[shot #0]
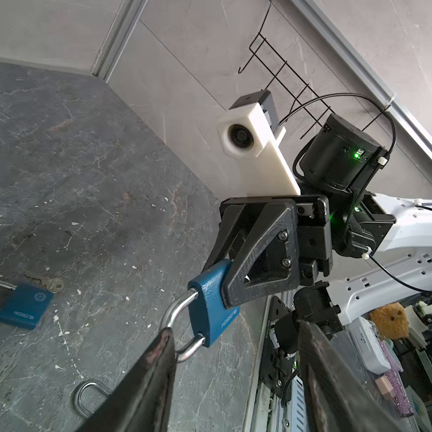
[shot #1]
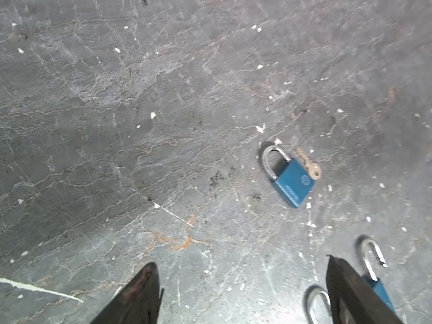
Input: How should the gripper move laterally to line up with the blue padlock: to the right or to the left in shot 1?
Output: Right
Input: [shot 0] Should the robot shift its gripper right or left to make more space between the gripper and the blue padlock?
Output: Right
